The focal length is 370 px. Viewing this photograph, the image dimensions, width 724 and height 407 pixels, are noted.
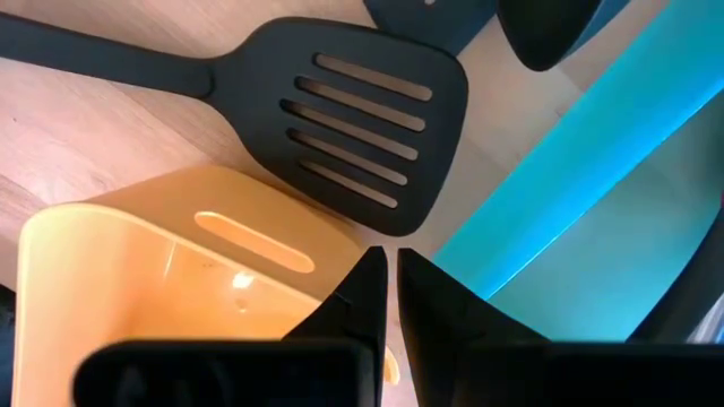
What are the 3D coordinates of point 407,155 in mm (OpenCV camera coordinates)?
(19, -18, 148)

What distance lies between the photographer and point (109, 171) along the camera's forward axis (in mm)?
205

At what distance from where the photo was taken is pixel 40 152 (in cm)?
20.4

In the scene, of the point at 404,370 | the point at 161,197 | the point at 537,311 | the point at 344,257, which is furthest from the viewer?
the point at 404,370

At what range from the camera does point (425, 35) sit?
156 mm

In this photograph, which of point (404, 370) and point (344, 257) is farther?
point (404, 370)

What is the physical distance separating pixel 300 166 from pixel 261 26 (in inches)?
2.47

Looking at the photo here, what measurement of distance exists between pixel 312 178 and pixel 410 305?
0.097 metres

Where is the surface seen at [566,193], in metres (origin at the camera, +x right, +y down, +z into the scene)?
(0.068, -0.002, 0.121)

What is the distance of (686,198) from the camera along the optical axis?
0.576 feet

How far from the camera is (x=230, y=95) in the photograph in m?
0.170

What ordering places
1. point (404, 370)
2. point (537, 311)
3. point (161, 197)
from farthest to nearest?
point (404, 370), point (537, 311), point (161, 197)

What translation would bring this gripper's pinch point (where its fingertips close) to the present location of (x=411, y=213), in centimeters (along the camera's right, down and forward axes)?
(1.1, -1.4, 4.5)

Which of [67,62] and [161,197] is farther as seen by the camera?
[67,62]

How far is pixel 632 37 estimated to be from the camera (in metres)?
0.150

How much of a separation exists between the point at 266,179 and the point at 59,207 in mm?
90

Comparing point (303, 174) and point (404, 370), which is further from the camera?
point (404, 370)

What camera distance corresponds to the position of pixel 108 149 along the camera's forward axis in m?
0.199

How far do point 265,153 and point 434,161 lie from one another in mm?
84

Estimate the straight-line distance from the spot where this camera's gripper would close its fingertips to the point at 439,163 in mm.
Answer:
50

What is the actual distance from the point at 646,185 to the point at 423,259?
5.83 inches

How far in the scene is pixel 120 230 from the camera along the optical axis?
0.173 meters

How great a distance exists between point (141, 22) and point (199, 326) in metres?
0.184

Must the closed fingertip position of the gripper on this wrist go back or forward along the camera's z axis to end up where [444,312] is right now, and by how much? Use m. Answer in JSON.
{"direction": "back", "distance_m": 0.042}

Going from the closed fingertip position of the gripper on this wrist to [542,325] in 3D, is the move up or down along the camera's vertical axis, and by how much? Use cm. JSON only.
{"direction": "down", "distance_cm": 5.6}

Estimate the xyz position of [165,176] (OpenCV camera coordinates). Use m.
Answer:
(-0.085, -0.011, 0.160)

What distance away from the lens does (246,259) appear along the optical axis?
0.126 meters
